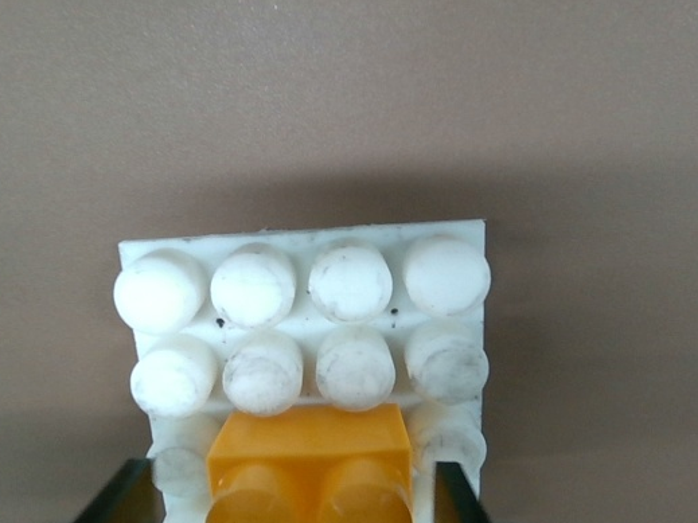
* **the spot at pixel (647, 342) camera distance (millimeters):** 203
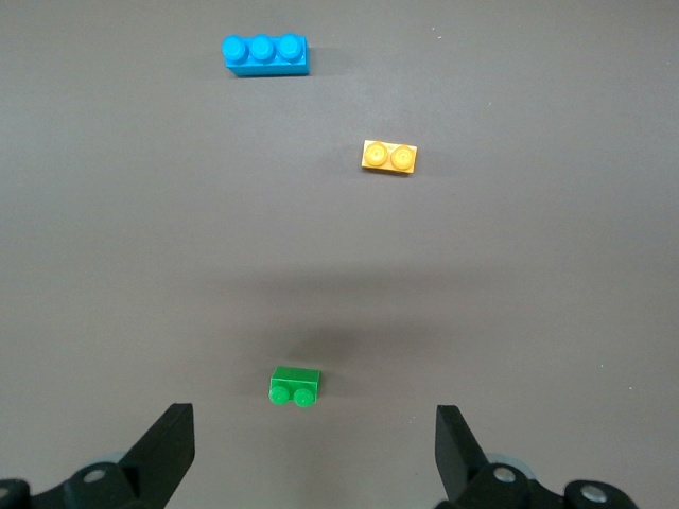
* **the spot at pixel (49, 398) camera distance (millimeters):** 604
